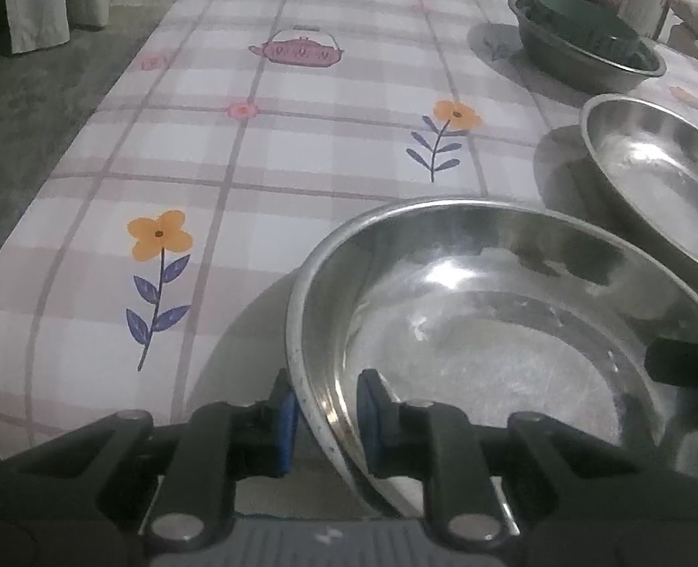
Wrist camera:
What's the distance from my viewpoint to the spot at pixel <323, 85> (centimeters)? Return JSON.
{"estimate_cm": 34.9}
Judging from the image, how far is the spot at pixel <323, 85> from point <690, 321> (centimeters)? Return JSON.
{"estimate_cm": 28.6}
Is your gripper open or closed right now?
Your gripper is open, with a gap between its two fingers at the rim of the bowl.
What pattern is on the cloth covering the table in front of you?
It has a plaid pattern with printed orange flowers and a pink teapot.
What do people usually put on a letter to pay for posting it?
A postage stamp
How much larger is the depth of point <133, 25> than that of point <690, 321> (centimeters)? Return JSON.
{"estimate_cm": 123.0}
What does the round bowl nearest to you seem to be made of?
It seems to be made of shiny metal, probably stainless steel.
